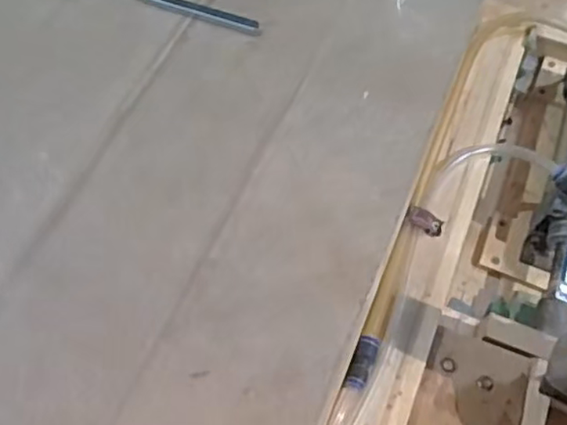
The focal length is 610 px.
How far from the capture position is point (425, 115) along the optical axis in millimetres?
500

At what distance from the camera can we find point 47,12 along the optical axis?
0.541 meters

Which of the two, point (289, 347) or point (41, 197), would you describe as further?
point (41, 197)

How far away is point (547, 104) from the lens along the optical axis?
27.58 inches

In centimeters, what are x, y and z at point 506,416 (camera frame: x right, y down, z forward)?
(16.9, 15.5, 47.6)

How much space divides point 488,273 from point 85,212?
38.2 centimetres

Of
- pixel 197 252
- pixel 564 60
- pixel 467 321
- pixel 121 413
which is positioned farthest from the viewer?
pixel 564 60

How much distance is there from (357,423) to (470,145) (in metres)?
0.278

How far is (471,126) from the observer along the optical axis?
58.5 cm

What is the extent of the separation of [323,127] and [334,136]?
1.2cm

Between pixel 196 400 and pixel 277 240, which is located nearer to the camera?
pixel 196 400

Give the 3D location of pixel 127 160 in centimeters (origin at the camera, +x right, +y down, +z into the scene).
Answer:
(-12.2, -4.1, 47.7)

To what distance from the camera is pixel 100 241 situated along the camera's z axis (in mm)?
442

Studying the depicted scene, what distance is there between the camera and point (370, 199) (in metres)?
0.458

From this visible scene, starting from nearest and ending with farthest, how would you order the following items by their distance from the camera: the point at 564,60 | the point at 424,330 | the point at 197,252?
the point at 197,252 < the point at 424,330 < the point at 564,60

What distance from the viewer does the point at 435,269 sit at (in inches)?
20.34

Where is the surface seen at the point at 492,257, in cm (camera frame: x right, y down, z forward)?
(20.4, 4.4, 60.7)

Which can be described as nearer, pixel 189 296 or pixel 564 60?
pixel 189 296

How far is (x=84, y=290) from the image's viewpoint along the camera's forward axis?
1.387 ft

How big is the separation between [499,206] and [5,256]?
1.543 feet

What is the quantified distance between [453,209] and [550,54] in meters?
0.311

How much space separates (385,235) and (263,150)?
117 millimetres

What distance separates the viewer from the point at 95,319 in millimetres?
415
